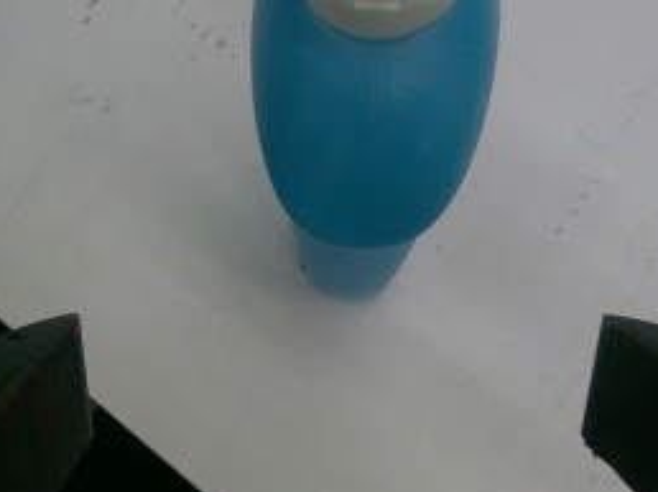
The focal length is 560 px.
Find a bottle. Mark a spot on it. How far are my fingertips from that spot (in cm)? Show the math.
Where the fingertips would meet: at (326, 337), depth ≈ 11.2 cm
Bottle: at (373, 126), depth ≈ 10.9 cm
Ahead = object depth - fingertip depth = 10.9 - 11.2 = -0.3 cm
Right of the fingertips ≈ 0.9 cm
Down from the fingertips ≈ -4.2 cm
Distance = sqrt(ahead^2 + right^2 + down^2) = sqrt((-0.3)^2 + 0.9^2 + (-4.2)^2) = 4.3 cm
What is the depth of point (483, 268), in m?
0.268
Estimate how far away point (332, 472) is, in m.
0.268
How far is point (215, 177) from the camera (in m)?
0.285
